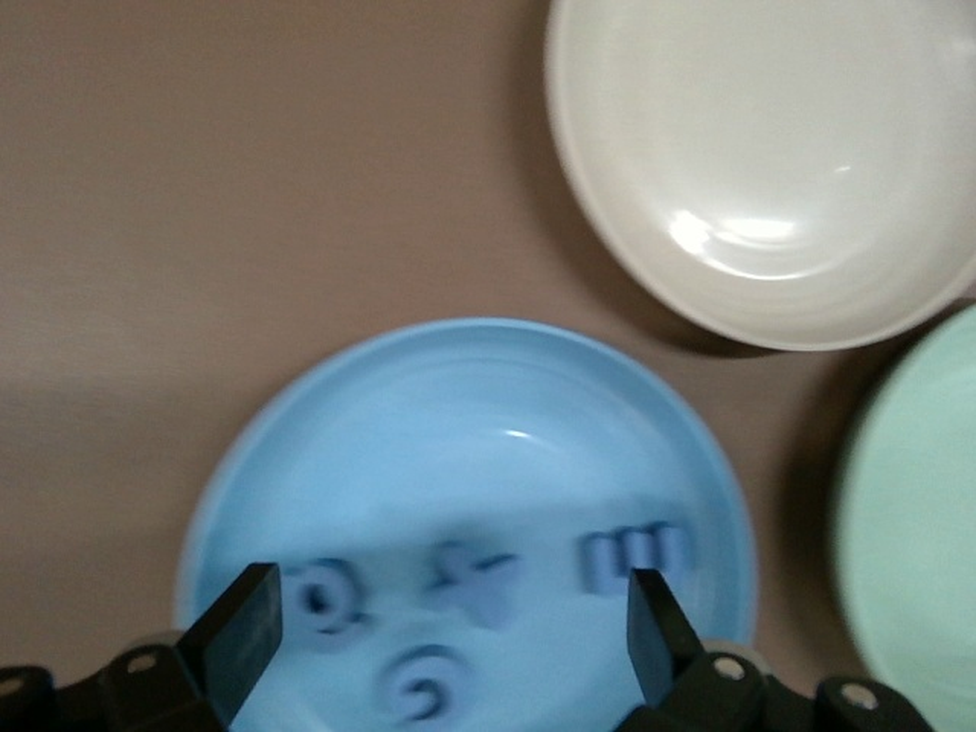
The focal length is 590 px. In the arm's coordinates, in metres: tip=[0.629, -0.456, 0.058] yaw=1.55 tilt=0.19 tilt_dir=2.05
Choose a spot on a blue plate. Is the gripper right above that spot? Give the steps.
Blue plate: at (455, 488)
Going straight down, the gripper lands at: (440, 540)
Offset right in the image ≈ 0.007 m
Offset up in the image ≈ 0.019 m
Image right, in the arm's axes = (cos(yaw), sin(yaw)) = (cos(1.55), sin(1.55)) = (0.021, 1.000)
Image up, in the arm's axes = (-sin(yaw), cos(yaw)) = (-1.000, 0.021)
Move = offset right × image right + offset up × image up = 0.007 × (0.021, 1.000) + 0.019 × (-1.000, 0.021) = (-0.019, 0.007) m
Goal = tip + move = (0.629, -0.456) + (-0.019, 0.007) = (0.610, -0.449) m
Length of the move = √((-0.019)² + 0.007²) = 0.02025 m
Lined up (within 0.02 m)? 0.02025 ≥ 0.02, so no
